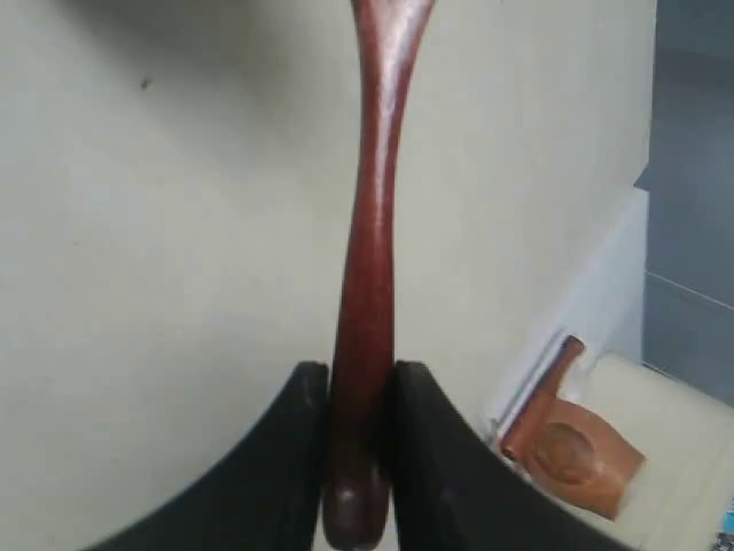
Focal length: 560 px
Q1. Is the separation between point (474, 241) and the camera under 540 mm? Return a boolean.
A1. True

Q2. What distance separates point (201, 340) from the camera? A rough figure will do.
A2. 256 mm.

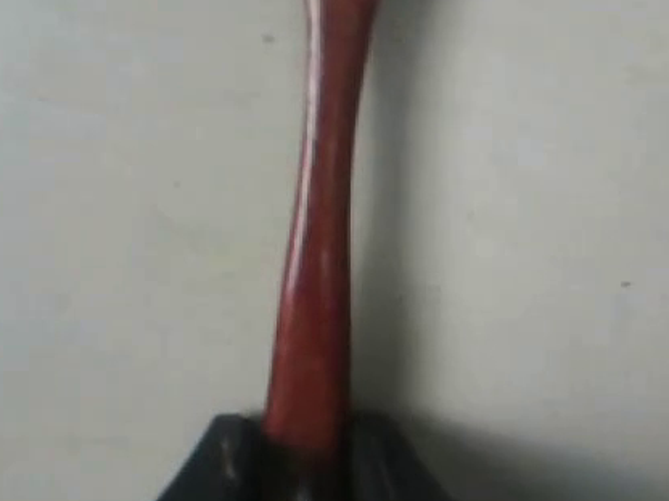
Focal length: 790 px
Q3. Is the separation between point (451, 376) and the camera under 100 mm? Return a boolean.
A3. False

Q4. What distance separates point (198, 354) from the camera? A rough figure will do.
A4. 126 mm.

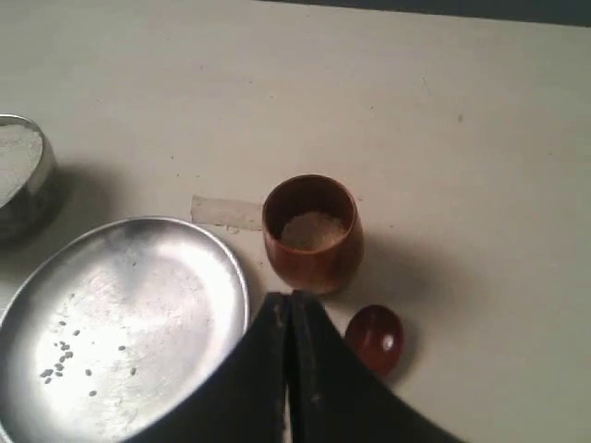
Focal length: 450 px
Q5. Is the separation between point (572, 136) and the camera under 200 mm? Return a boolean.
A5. False

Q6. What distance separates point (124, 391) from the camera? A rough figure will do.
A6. 332 mm.

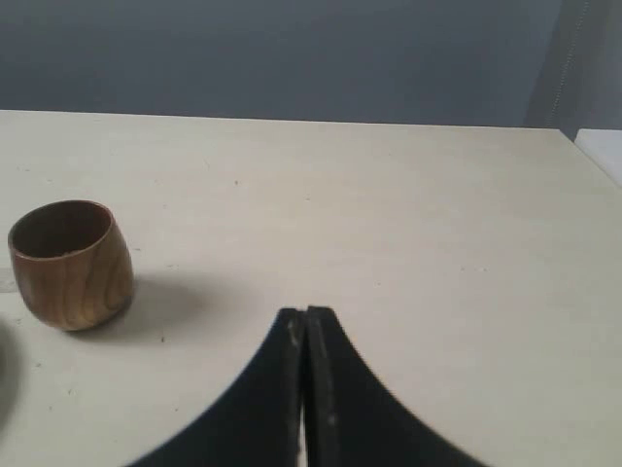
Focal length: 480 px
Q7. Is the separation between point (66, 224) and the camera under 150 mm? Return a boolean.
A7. False

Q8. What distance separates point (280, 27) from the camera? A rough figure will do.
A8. 849 mm.

